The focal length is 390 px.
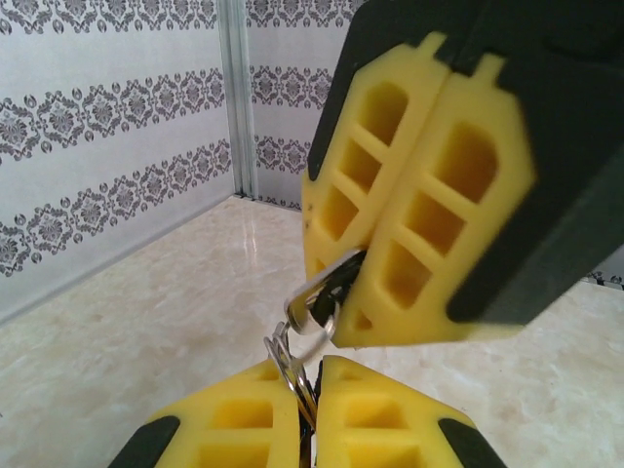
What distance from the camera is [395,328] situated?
72 mm

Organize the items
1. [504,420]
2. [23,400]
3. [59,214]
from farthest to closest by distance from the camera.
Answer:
[59,214], [23,400], [504,420]

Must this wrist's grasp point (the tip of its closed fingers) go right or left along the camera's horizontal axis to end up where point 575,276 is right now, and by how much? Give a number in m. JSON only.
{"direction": "right", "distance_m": 0.048}

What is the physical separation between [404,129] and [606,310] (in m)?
0.544

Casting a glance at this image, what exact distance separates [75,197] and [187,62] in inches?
11.56

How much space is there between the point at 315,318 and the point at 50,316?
49.8 centimetres

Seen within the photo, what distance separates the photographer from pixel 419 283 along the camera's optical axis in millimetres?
73

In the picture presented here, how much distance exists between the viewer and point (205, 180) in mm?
753

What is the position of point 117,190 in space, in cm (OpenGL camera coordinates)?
(-29.0, 7.2, -58.8)

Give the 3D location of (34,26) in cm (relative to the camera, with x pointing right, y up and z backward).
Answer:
(-31.7, 24.6, -44.4)

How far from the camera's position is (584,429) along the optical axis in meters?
0.330

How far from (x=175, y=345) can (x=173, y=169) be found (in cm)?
36.1

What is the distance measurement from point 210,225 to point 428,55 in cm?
63.8

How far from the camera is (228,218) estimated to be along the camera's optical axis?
69.0cm

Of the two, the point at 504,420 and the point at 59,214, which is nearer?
the point at 504,420

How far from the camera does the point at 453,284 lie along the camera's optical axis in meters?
0.061

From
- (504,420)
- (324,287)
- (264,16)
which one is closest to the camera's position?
(324,287)

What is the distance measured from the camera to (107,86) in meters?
0.537

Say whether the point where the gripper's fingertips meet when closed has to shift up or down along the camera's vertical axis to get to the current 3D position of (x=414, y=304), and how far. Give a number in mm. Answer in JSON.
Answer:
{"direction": "up", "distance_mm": 22}

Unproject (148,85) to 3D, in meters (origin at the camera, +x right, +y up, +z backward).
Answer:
(-0.244, 0.237, -0.594)

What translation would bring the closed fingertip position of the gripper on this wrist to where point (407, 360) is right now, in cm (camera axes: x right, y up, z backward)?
(10.6, -9.5, -30.7)

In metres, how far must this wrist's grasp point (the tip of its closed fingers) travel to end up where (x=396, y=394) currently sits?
0.027

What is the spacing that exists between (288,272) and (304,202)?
0.455 metres

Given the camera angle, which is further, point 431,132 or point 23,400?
point 23,400

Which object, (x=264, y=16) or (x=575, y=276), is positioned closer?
(x=575, y=276)

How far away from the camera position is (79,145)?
1.709ft

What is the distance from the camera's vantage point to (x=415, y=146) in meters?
0.064
